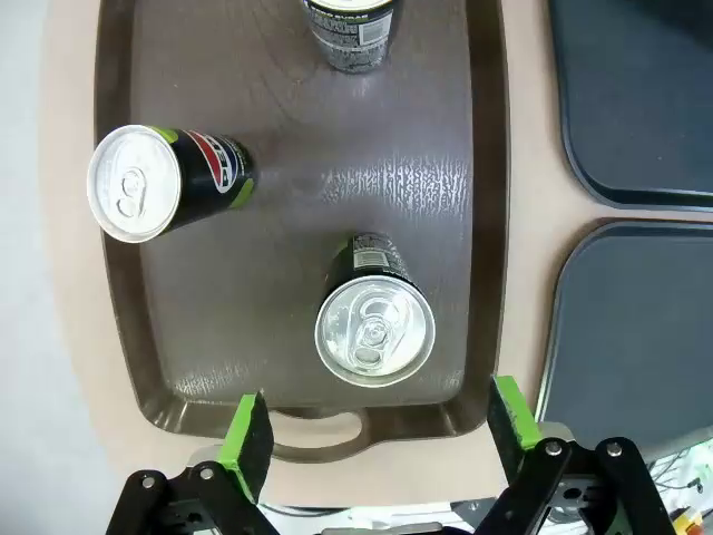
### I'd like the distance from the camera to the can at (374, 330). Use m. Digits only.
0.170

### How far is point (403, 239) from where the picture was taken? Use m. Digits only.
0.278

### Range to point (437, 97)? Use m. Digits only.
0.249

### Measure how far point (51, 490) and the can at (374, 330) are from each other. Use m. Digits only.
0.548

### How far into the scene is point (51, 490), counting from the camera? Use m. Digits only.
0.379

